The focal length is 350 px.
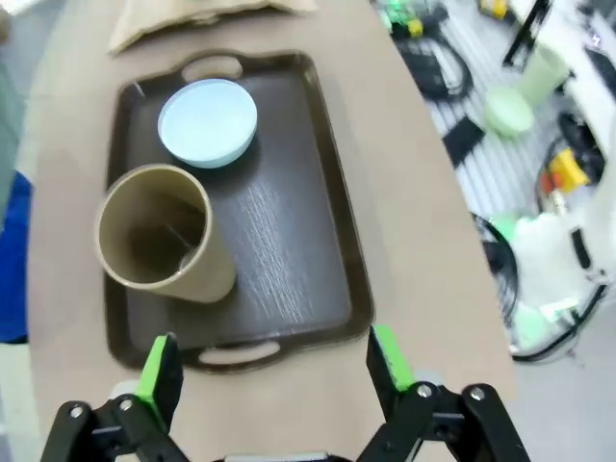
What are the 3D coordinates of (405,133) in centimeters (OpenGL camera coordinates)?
(14.2, 14.2, -44.3)

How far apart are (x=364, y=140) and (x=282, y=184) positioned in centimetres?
12.5

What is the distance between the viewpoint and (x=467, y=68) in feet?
2.194

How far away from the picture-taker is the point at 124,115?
17.00 inches

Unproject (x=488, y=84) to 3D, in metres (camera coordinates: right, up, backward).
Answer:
(0.433, 0.356, -0.671)

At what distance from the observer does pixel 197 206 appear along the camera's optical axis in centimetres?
27.9

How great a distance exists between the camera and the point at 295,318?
14.12 inches

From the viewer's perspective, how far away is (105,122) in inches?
17.40

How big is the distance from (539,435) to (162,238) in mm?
928

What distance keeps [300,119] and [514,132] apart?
449 mm

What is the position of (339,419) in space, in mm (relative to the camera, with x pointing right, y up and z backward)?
(40, -186, -326)

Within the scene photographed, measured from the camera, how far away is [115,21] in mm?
522

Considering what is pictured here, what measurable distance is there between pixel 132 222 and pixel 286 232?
177 millimetres

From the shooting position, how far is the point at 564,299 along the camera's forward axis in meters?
0.426

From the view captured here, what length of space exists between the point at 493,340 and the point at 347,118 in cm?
33.6

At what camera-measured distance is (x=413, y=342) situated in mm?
355

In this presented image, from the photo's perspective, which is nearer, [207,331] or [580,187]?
[207,331]

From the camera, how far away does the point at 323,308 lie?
36.3 centimetres

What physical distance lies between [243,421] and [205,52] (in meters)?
0.474

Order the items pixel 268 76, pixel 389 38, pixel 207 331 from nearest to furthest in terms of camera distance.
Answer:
pixel 207 331
pixel 268 76
pixel 389 38

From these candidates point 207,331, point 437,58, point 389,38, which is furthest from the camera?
point 437,58

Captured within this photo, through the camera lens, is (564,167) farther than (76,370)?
Yes
